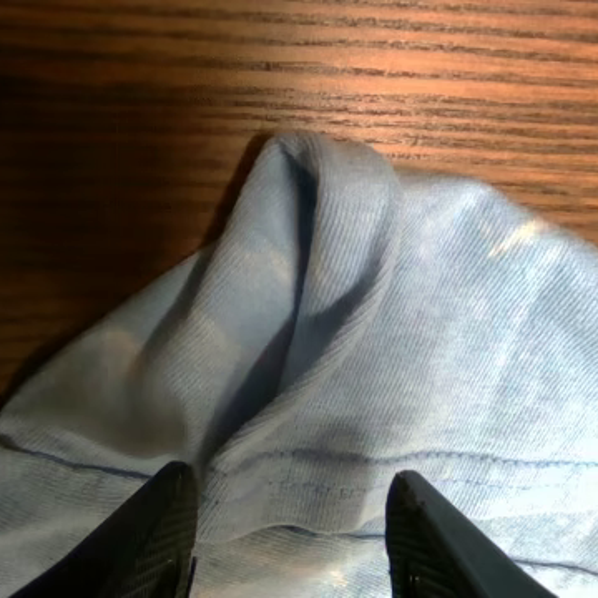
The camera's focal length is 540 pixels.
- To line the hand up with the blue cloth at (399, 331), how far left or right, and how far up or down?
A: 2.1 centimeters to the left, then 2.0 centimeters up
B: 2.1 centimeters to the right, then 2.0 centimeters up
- B
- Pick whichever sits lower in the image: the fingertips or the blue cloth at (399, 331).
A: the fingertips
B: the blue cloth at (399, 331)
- A
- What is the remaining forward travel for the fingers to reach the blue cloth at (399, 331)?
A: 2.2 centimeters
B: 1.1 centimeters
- A
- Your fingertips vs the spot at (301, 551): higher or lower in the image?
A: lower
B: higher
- B
